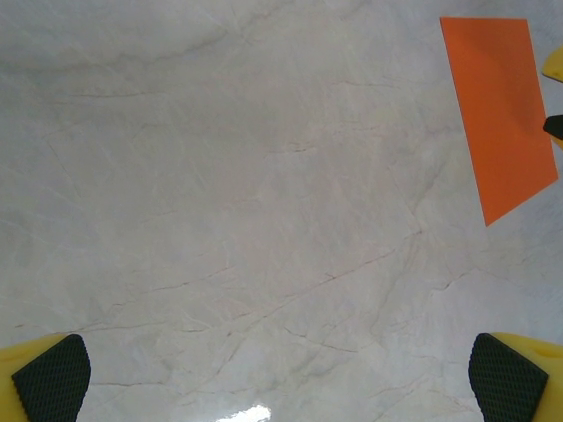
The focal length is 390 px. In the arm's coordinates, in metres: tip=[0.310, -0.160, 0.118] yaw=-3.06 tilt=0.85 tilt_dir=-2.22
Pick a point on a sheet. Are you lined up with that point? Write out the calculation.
Sheet: pixel (500, 114)
Spot straight below the gripper: (138, 311)
Gap right in the picture ≈ 0.350 m
Gap up in the picture ≈ 0.164 m
Picture right, in the arm's axes = (cos(yaw), sin(yaw)) = (cos(-3.06), sin(-3.06)) = (-0.997, -0.082)
Picture up, in the arm's axes = (-sin(yaw), cos(yaw)) = (0.082, -0.997)
Move = gap right · picture right + gap up · picture up = 0.350 · (-0.997, -0.082) + 0.164 · (0.082, -0.997) = (-0.336, -0.192) m
Target = tip + move = (0.310, -0.160) + (-0.336, -0.192) = (-0.026, -0.352) m
Distance to move = √((-0.336)² + (-0.192)²) = 0.387 m
Lined up (within 0.02 m)? 0.387 ≥ 0.02, so no
